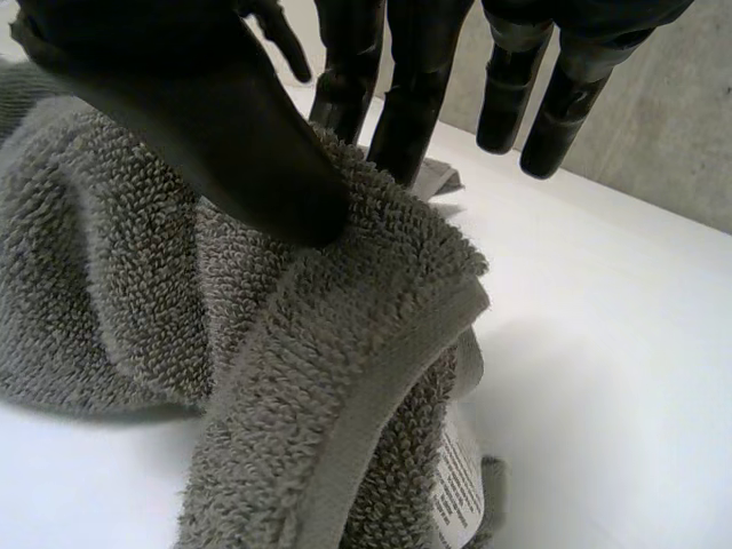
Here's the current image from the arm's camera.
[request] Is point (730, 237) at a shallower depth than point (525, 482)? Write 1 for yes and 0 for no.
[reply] 0
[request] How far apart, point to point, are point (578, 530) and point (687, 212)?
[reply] ~56.4 cm
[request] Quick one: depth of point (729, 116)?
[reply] ~53.5 cm
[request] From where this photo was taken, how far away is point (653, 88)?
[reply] ~58.4 cm
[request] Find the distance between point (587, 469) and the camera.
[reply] ~20.1 cm
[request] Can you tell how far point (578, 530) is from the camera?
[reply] ~17.5 cm
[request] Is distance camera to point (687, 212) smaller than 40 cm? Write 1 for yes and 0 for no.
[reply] 0
